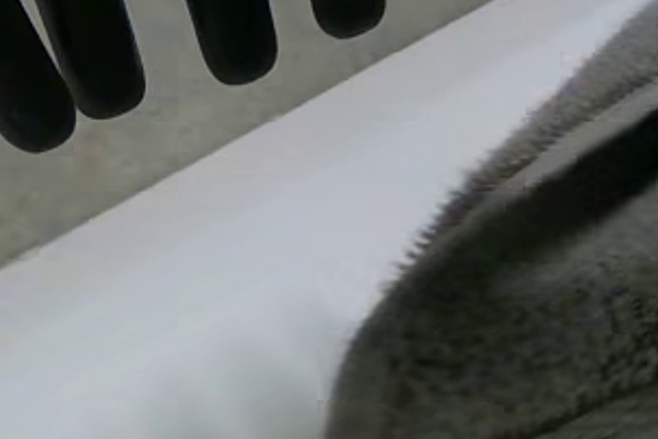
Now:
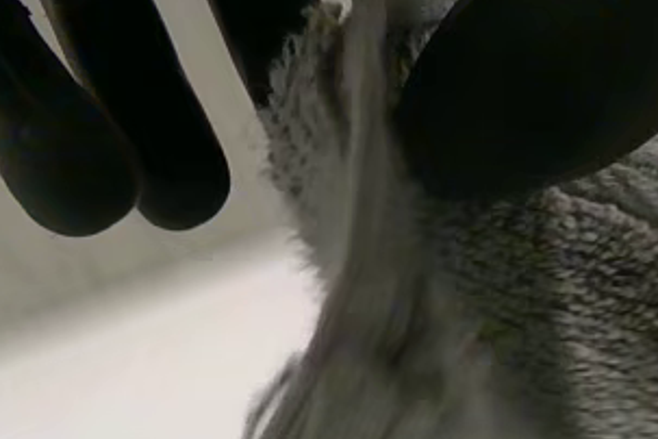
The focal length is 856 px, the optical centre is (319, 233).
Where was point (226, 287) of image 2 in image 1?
[477, 33]
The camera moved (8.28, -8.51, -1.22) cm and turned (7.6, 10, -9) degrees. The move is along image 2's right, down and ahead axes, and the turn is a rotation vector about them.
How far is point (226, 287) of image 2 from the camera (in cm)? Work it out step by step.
In image 1: (477, 33)
Lens distortion: small
With the camera's turn undone = (477, 33) rotated by (-7.6, -10, 9) degrees = (344, 167)
Parallax in y = 167 - 287 = -120 px
Pixels from centre = 167 - 233 = -66 px
Depth = (focal length × move down - pixels from centre × move ahead) / parallax = (856 × (-8.51) - (-66) × (-1.22)) / (-120) = (-7284.56 - 80.52) / (-120) = -7365.08 / (-120) = 61.4 cm
